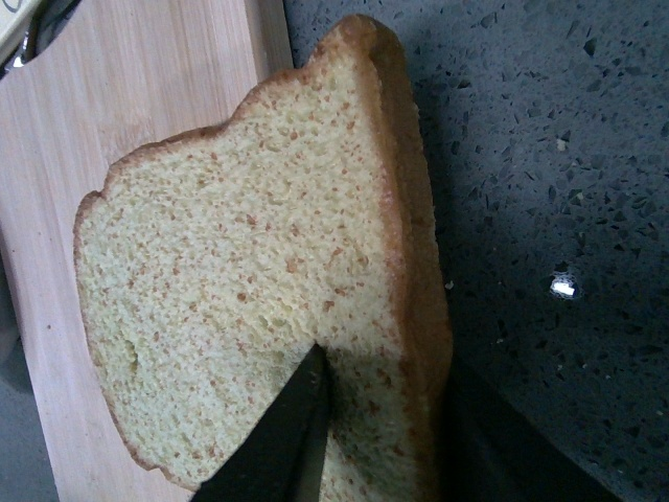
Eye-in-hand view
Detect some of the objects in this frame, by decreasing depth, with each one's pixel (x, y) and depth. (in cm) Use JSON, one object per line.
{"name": "wooden cutting board", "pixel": [121, 76], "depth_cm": 15.1}
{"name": "bread slice", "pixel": [209, 263], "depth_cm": 11.1}

